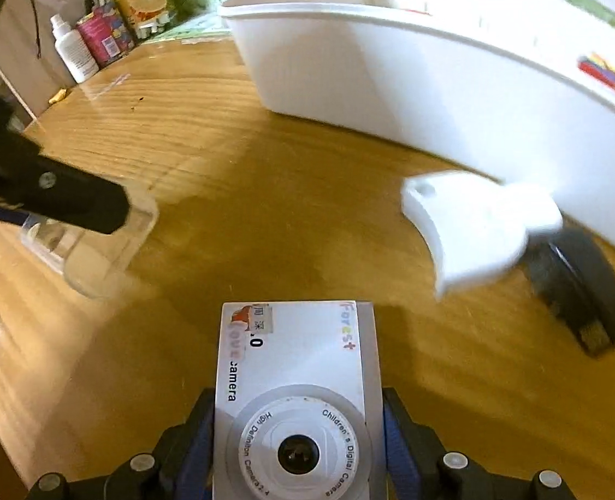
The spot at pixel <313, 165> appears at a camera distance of 19.3 cm.
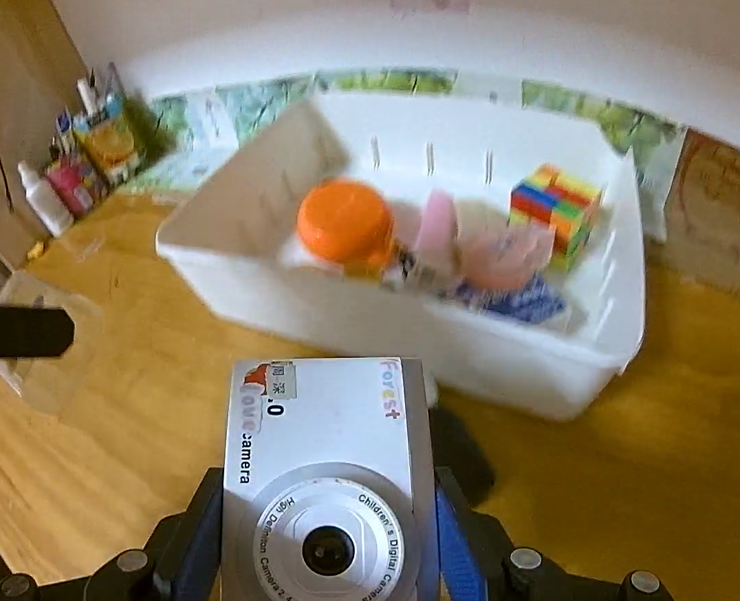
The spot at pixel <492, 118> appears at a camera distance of 34.7 cm.
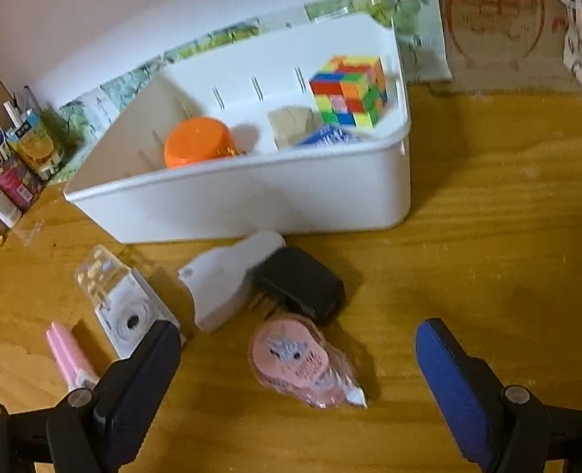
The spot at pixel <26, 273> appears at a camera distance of 40.1 cm.
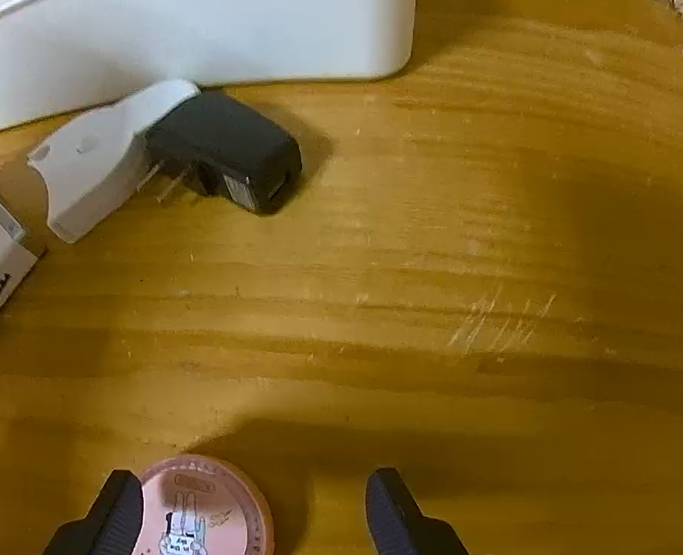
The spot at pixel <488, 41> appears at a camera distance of 21.1 cm.
